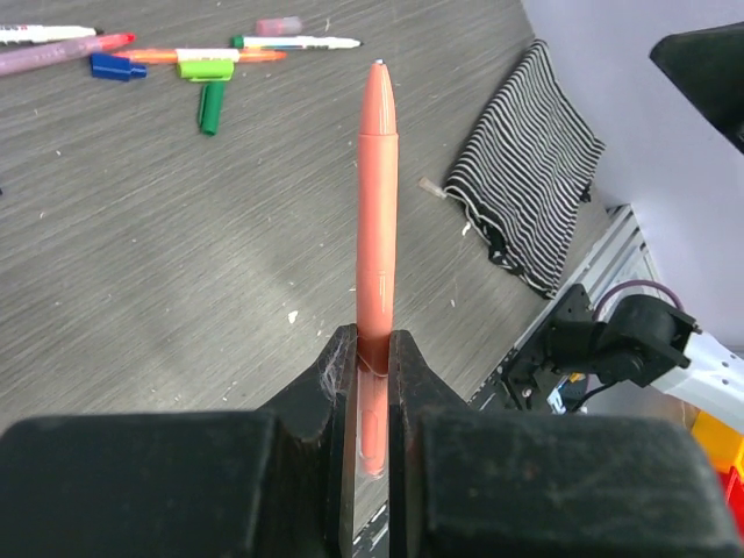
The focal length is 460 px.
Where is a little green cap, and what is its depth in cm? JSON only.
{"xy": [213, 92], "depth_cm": 34.5}
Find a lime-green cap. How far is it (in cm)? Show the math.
Position in the image: (198, 70)
Edge pixels: (178, 70), (233, 70)
Apparent span = 233 - 178 = 55 px
Actual span ≈ 4.0 cm
Distance = focal length * actual span / apparent span = 460 * 4.0 / 55 = 33.5 cm
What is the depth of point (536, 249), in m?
0.56
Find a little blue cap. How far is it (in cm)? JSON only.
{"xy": [107, 66], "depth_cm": 30.3}
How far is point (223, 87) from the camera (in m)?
0.35
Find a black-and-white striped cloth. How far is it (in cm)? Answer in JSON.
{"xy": [523, 173], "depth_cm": 55.7}
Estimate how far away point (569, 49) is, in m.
0.64
